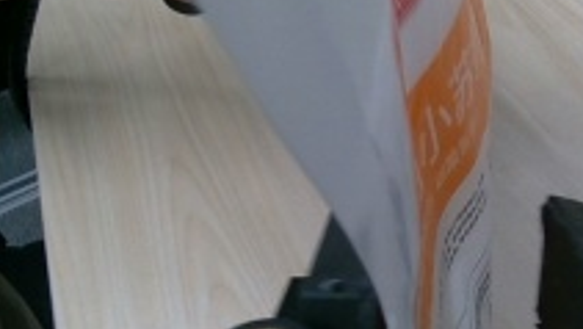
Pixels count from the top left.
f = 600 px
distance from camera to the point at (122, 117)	36cm.
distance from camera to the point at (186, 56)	38cm.
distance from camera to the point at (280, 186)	29cm.
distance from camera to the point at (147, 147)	34cm.
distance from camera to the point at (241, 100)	34cm.
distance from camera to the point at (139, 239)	29cm.
